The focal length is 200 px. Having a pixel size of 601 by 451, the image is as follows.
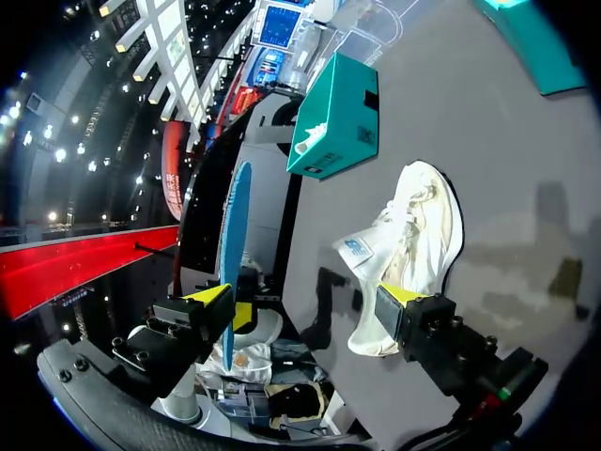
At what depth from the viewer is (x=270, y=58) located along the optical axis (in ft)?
17.58

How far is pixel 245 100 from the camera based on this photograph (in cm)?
550.2

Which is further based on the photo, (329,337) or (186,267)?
(186,267)

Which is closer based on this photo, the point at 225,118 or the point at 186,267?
the point at 186,267

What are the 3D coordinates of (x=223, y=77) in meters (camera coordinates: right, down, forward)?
(-2.986, -5.130, 5.619)

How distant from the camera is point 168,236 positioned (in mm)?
5006

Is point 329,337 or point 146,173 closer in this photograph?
point 329,337

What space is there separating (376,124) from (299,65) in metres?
5.48

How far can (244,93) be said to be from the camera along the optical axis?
5.50m

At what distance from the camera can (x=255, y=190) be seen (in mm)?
2565

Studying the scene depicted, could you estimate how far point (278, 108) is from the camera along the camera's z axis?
2.69 meters

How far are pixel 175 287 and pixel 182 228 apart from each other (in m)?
0.86

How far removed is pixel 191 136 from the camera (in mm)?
5411

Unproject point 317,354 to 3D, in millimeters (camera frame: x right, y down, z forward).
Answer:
(41, 433, 515)

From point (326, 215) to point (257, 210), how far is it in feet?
6.65

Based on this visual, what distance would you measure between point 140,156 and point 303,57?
5.41 meters

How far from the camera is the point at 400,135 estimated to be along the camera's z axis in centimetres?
36.2

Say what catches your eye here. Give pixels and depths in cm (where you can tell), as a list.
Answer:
- shoe [403, 245]: 20.7 cm
- insole [233, 255]
